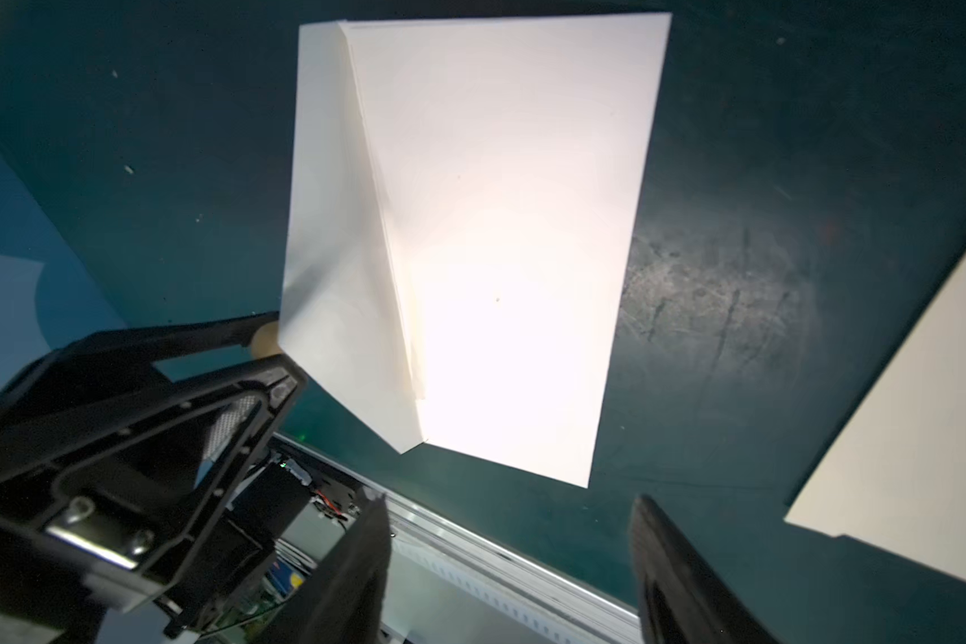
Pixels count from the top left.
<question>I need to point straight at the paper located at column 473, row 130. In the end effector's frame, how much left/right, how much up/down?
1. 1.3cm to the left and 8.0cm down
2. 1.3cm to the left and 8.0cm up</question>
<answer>2</answer>
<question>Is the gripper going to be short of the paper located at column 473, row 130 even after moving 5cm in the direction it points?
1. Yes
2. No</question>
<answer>1</answer>
